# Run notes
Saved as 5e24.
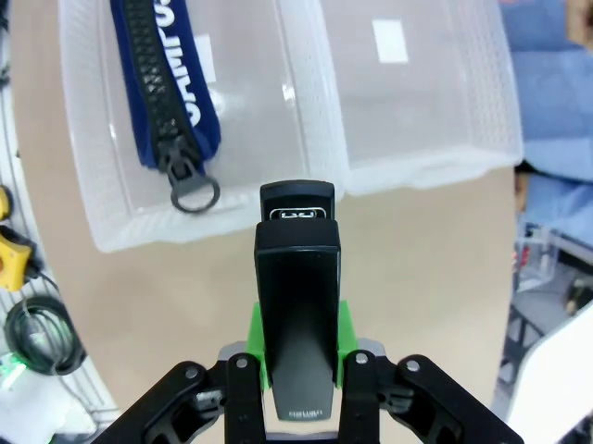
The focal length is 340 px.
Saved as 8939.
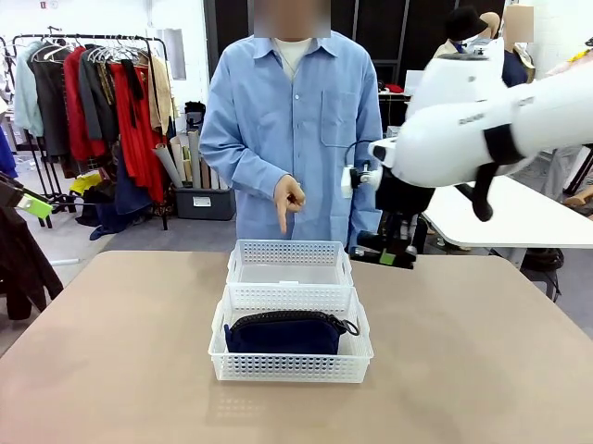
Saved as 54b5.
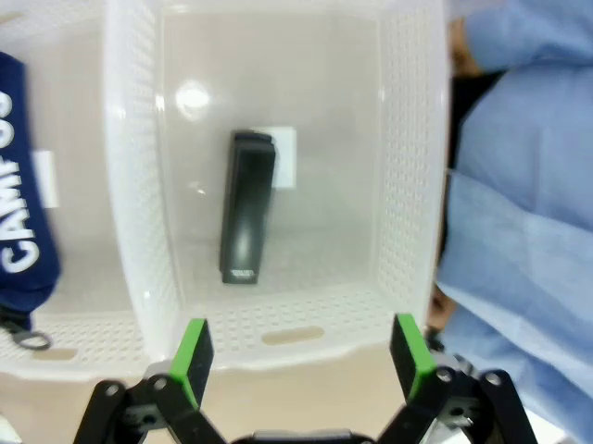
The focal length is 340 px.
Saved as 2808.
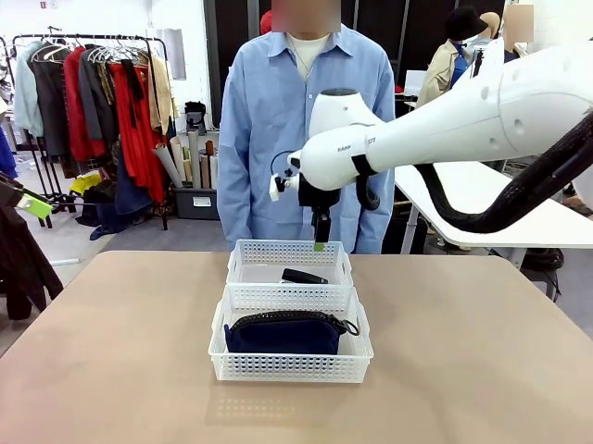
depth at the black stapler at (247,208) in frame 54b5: 9 inches
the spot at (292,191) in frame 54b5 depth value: 11 inches
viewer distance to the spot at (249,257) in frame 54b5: 10 inches
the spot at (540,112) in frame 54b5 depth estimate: 10 inches
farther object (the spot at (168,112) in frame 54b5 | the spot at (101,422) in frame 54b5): the spot at (168,112) in frame 54b5
